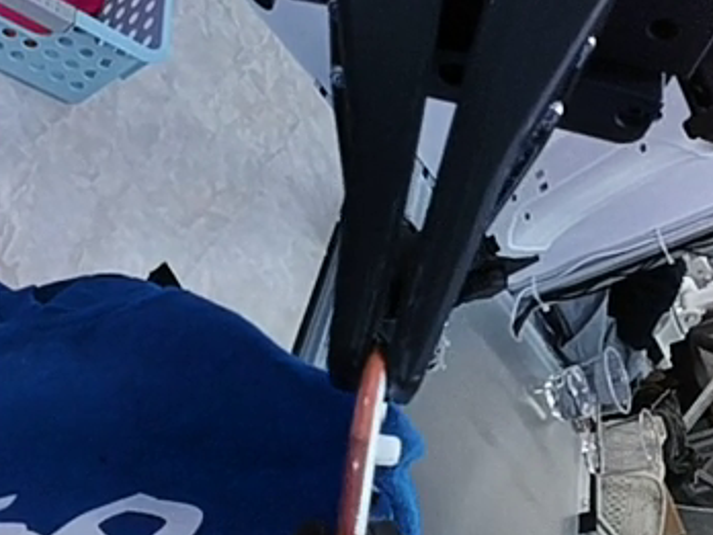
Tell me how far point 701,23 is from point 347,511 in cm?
10.9

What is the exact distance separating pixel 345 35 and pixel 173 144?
0.424 meters

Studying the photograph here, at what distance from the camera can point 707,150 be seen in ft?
1.331

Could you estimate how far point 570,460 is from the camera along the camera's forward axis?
2.967 feet

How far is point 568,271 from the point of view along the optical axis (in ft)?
2.886

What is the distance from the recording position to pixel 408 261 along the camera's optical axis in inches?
3.86

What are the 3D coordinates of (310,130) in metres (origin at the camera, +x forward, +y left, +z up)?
(0.652, 0.043, 0.127)

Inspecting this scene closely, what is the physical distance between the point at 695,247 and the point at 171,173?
628 millimetres

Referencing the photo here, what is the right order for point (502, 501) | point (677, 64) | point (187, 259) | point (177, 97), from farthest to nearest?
point (502, 501) → point (177, 97) → point (187, 259) → point (677, 64)

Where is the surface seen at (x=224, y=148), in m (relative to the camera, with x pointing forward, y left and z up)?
(0.541, 0.102, 0.091)

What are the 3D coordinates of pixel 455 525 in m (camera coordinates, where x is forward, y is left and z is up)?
(0.633, -0.092, -0.241)

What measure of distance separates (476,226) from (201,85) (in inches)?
19.07

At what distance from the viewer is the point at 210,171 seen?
0.518 metres

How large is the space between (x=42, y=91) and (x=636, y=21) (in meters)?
0.383

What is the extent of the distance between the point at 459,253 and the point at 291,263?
476 mm

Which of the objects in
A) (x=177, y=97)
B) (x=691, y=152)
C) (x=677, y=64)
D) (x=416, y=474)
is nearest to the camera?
(x=677, y=64)

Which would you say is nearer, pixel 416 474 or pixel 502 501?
pixel 416 474

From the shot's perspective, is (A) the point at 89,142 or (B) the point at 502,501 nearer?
(A) the point at 89,142

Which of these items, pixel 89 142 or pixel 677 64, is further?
pixel 89 142

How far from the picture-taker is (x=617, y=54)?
136 millimetres

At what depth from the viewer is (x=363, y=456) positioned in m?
0.090

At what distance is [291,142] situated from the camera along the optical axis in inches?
24.46

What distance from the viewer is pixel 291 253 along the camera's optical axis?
1.874 feet
